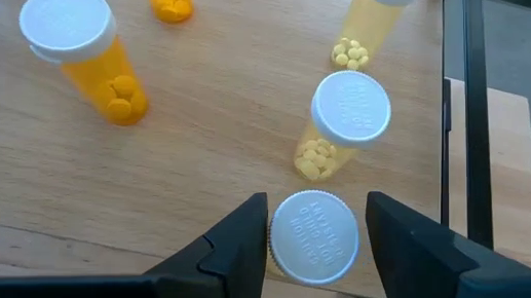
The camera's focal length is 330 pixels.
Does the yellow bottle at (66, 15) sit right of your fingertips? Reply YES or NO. NO
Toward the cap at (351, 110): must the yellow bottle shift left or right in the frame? Right
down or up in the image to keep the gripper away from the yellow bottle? Down
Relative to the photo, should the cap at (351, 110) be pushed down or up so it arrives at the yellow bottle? Up
